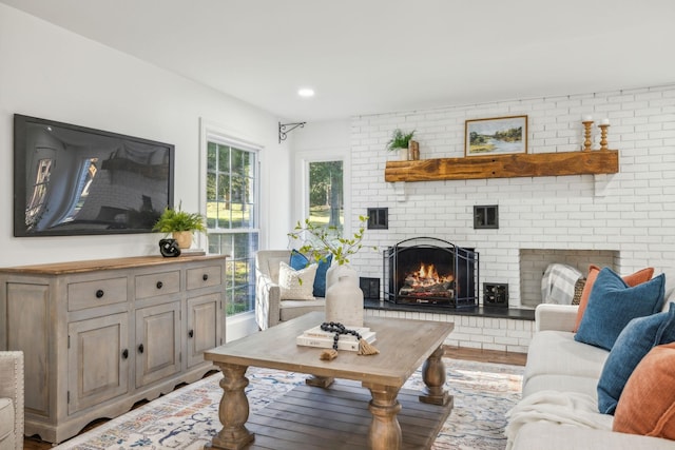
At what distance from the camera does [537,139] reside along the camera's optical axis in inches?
188

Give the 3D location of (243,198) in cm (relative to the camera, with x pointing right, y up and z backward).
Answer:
(-101, 28, -509)

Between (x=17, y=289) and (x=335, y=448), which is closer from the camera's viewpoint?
(x=335, y=448)

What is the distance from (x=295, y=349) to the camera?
2.38m

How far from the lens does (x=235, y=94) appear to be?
15.1 ft

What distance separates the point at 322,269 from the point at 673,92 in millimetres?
3668

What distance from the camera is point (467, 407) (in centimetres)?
299

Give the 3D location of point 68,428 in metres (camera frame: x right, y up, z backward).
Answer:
(-1.45, -1.09, -2.56)

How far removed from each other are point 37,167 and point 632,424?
320 cm

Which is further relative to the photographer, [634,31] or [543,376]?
[634,31]

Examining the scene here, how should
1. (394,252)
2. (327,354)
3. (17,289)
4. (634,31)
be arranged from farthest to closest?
1. (394,252)
2. (634,31)
3. (17,289)
4. (327,354)

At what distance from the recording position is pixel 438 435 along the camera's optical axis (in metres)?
2.56

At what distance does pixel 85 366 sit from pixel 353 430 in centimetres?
154

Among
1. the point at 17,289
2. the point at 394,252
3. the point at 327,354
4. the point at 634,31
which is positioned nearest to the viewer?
the point at 327,354

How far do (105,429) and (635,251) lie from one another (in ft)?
15.0

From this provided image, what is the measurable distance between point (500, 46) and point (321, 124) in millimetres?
2750

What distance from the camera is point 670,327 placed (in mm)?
1634

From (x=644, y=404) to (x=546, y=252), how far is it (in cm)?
383

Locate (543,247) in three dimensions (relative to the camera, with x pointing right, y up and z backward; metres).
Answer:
(2.07, -0.22, -4.77)

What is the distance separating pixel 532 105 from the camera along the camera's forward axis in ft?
15.7

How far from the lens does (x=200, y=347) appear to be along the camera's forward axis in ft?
11.8

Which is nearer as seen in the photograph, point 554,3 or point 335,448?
point 335,448

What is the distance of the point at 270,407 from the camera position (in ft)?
8.96
